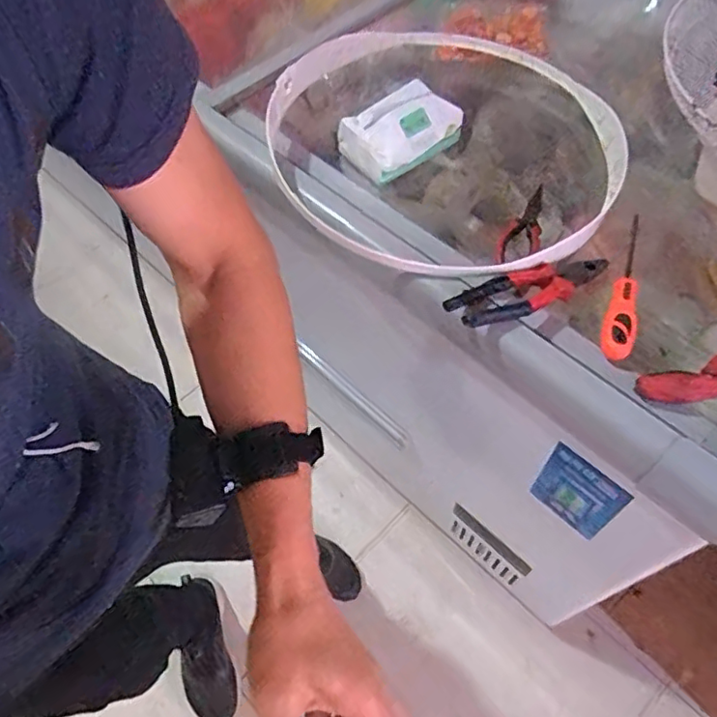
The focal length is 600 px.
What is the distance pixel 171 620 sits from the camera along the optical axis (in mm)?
1150

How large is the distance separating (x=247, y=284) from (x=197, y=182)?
81 millimetres

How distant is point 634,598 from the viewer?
126.2cm

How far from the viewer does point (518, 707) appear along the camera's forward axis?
1.164 metres

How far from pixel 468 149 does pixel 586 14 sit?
0.439m

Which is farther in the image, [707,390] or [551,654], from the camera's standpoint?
[551,654]

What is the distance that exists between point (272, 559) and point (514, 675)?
1.002m

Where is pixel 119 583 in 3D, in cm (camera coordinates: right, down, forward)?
(-21.2, 19.9, 53.6)

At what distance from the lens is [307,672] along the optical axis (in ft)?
1.152

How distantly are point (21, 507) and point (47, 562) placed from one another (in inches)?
2.40

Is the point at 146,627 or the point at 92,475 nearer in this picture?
the point at 92,475

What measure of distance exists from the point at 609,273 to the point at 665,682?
31.99 inches

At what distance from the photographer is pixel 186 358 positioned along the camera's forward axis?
2.366ft

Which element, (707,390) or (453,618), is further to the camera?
(453,618)

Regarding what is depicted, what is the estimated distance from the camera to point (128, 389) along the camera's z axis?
563 mm

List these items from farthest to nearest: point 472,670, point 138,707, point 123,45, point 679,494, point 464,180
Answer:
point 472,670 > point 138,707 > point 464,180 > point 679,494 > point 123,45

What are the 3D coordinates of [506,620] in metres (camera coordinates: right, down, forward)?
(0.298, 0.528, 1.217)

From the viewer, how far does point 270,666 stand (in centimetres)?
35.2

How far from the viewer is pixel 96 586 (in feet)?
1.657

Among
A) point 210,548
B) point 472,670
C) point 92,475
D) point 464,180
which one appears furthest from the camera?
point 472,670

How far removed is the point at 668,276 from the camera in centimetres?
86.0

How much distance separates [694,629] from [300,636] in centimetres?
114.6

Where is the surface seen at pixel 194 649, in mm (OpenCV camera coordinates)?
(-308, 549, 1139)
